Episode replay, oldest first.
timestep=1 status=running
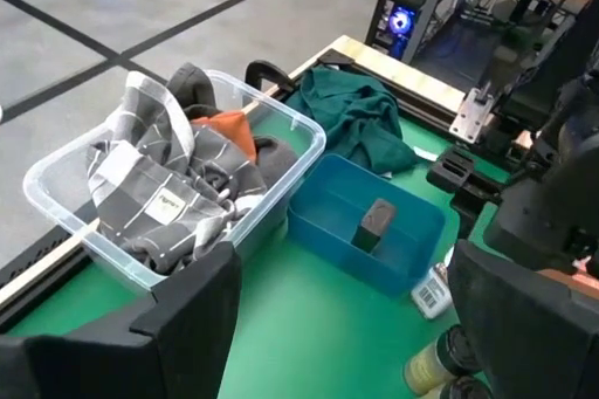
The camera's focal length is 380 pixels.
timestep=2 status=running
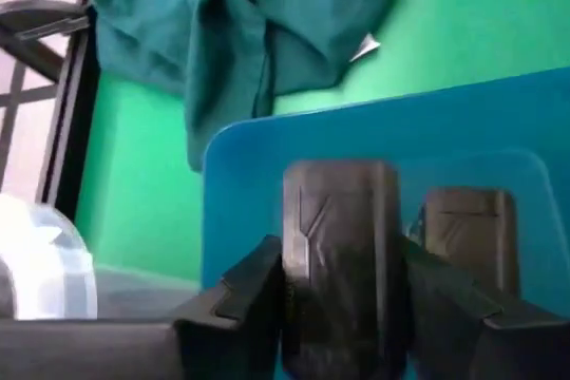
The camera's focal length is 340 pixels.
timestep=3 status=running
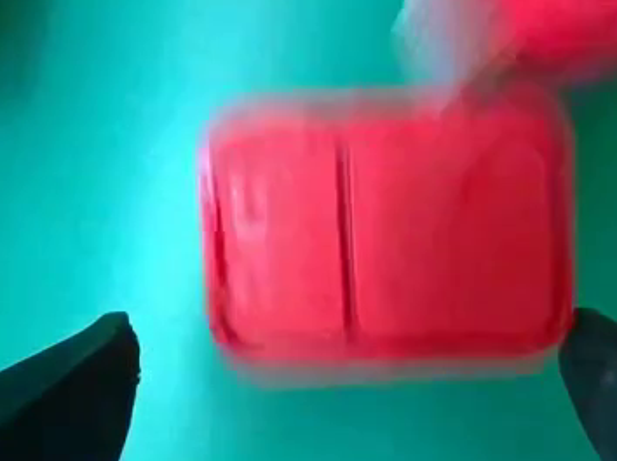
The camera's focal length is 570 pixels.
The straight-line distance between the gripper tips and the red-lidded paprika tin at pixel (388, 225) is 1.0 inches.
